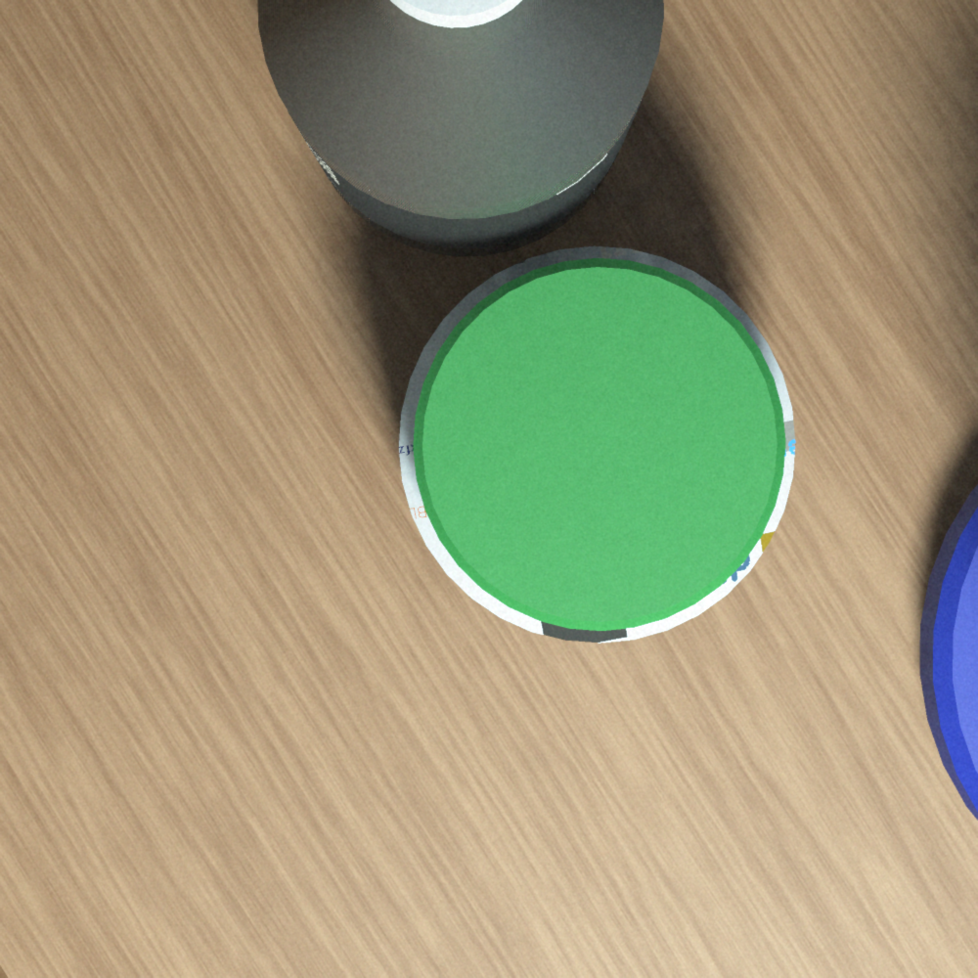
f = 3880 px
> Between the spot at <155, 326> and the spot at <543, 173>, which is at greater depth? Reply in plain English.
Ranking the spot at <155, 326> and the spot at <543, 173> by depth, the farther comes out as the spot at <155, 326>.
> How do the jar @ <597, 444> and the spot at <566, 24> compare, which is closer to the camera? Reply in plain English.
For the jar @ <597, 444> versus the spot at <566, 24>, closer to the camera is the spot at <566, 24>.
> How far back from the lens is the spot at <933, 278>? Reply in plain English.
The spot at <933, 278> is at a depth of 35.8 inches.
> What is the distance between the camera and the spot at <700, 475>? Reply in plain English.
The distance from the camera to the spot at <700, 475> is 32.1 inches.
